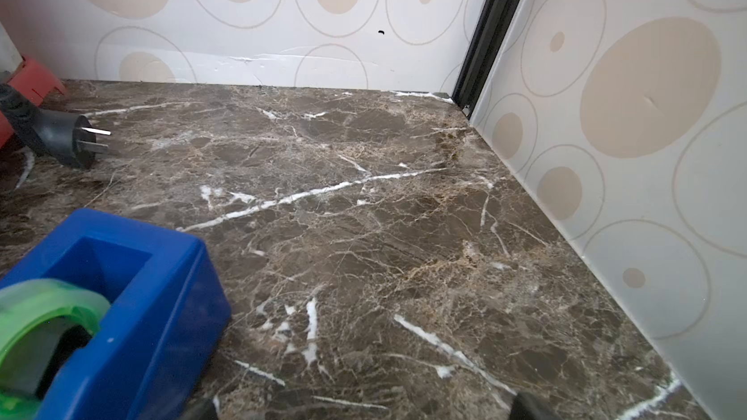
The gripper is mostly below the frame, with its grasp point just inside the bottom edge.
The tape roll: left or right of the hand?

left

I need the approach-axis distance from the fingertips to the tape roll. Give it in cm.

approximately 1.3 cm

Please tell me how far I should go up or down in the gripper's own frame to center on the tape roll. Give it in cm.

up 3.2 cm

